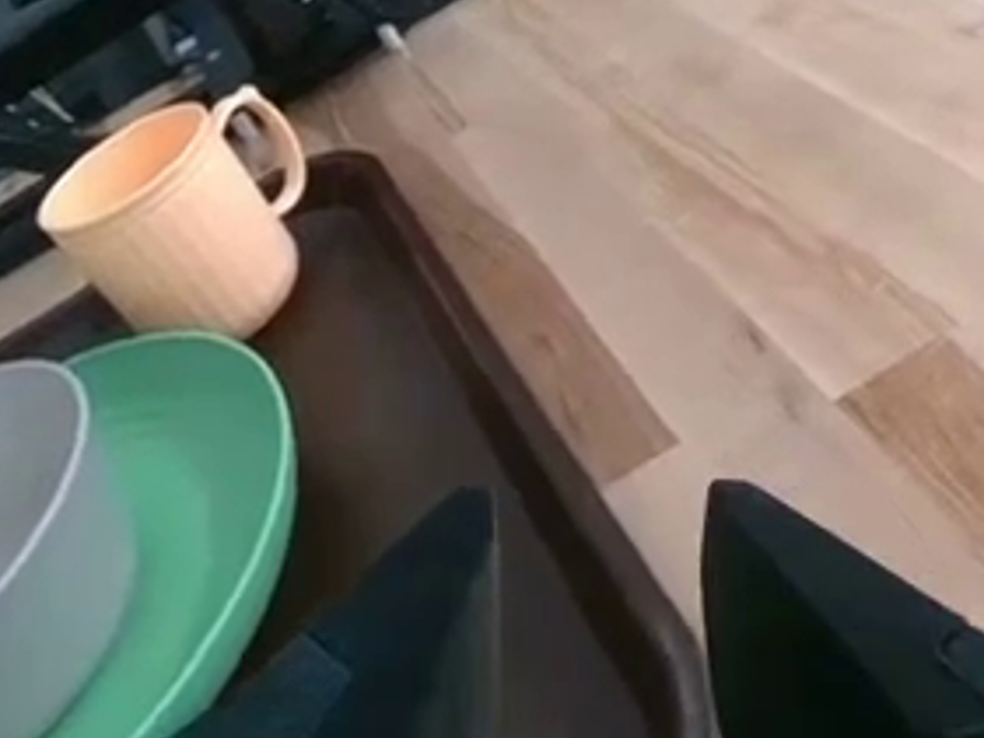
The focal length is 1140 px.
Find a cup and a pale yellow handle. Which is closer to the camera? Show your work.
Cup: at (159, 215), depth ≈ 47.4 cm
Pale yellow handle: at (243, 99), depth ≈ 55.1 cm
Comparison: 47.4 < 55.1
Closer to the camera: cup
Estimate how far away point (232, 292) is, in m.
0.506
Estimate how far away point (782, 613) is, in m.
0.079
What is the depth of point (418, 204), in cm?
55.0
